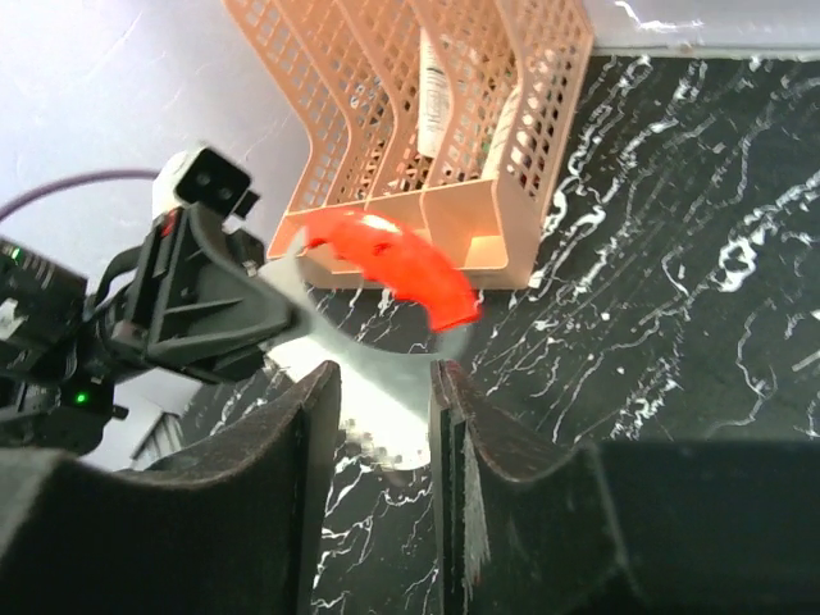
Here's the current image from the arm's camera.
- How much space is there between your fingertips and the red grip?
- Around 86 millimeters
